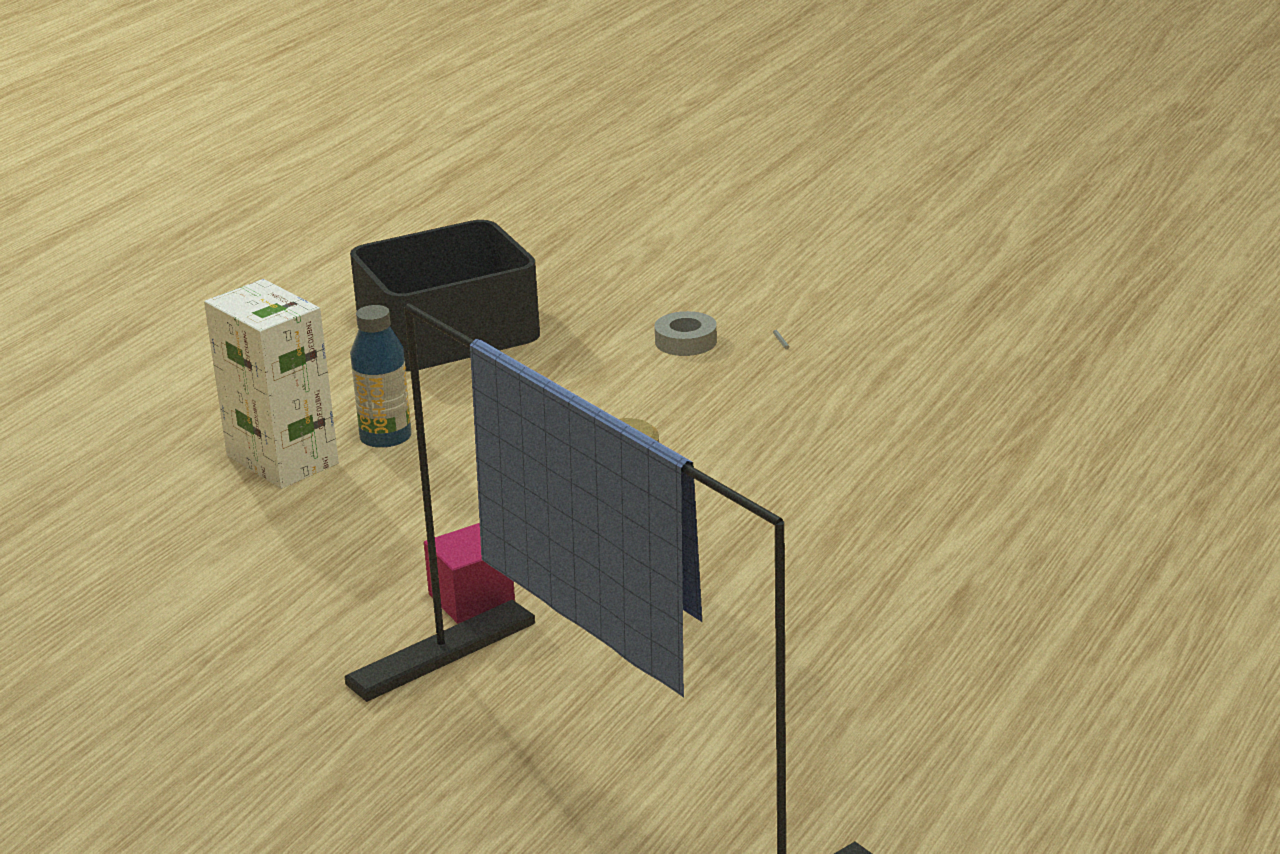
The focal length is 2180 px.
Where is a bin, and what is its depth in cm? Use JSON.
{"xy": [459, 305], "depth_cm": 213.9}
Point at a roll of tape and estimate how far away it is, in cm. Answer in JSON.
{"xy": [685, 333], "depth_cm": 215.7}
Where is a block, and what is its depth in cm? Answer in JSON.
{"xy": [466, 575], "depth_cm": 173.8}
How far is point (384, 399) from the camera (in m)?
1.992
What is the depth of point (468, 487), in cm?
194.6
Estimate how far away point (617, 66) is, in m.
2.907
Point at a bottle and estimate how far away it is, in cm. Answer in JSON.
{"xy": [379, 380], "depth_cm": 198.2}
